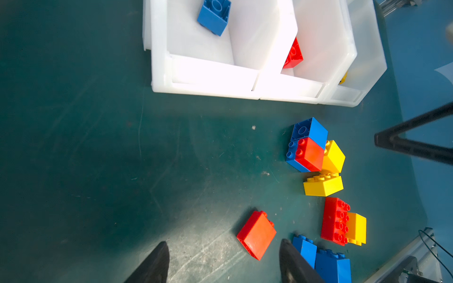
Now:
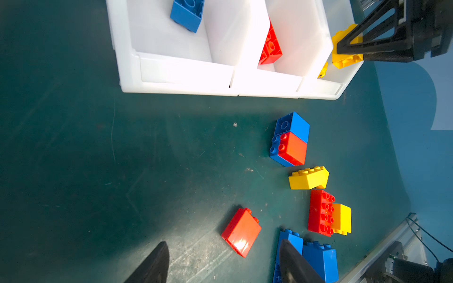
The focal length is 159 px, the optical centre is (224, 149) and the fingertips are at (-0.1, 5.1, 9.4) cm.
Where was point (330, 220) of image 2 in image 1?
[344, 229]
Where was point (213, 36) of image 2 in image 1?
[237, 40]
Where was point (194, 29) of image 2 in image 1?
[219, 33]
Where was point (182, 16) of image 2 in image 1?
[208, 20]
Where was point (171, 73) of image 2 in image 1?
[199, 75]
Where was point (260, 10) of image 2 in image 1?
[289, 16]
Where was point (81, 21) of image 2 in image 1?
[116, 22]
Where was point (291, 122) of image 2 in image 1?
[309, 128]
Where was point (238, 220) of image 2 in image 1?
[254, 223]
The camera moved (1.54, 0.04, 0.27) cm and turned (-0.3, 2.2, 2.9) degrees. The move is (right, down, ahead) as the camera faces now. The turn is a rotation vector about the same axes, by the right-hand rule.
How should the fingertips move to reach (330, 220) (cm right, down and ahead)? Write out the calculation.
In image 1: (344, 229)
Lens distortion: small
Corrected for the turn = (344, 229) rotated by (0.3, -2.2, -2.9) degrees = (338, 220)
Parallax in x = 338 - 330 = 8 px, too small to triangulate
Depth ≈ 25.1 cm
Right of the camera ≈ 16.8 cm
Down from the camera ≈ 10.4 cm
From the fingertips = (right, down, depth) - fingertips = (16.8, 10.4, 25.1) - (-0.1, 5.1, 9.4) = (16.9, 5.3, 15.7) cm
Is that point where the fingertips would close? no
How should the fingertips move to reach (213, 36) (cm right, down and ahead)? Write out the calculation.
In image 1: (237, 40)
Lens distortion: small
Corrected for the turn = (237, 40) rotated by (0.3, -2.2, -2.9) degrees = (225, 39)
Parallax in x = 225 - 213 = 12 px
Pixels from centre = 225 - 224 = 1 px
Depth = (focal length * move right - pixels from centre * move ahead) / parallax = (159 * 1.54 - 1 * 0.27) / 12 = (244.86 - 0.27) / 12 = 244.59 / 12 = 20.4 cm
Right of the camera ≈ -1.3 cm
Down from the camera ≈ -13.6 cm
From the fingertips = (right, down, depth) - fingertips = (-1.3, -13.6, 20.4) - (-0.1, 5.1, 9.4) = (-1.2, -18.7, 11.0) cm
Is that point where the fingertips would close? no
